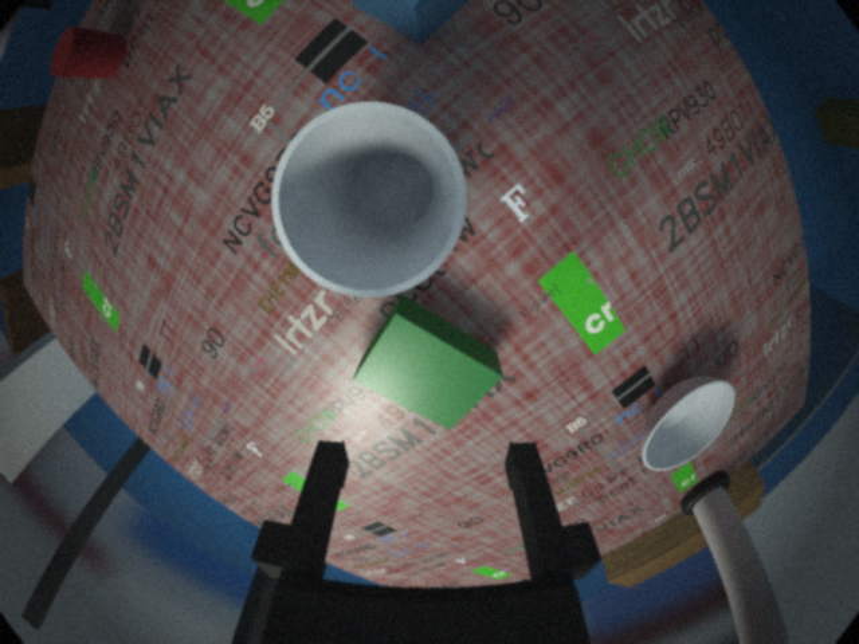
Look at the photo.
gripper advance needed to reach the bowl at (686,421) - 70mm
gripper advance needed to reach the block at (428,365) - 59mm
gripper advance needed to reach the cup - 85mm
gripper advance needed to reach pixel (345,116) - 12mm
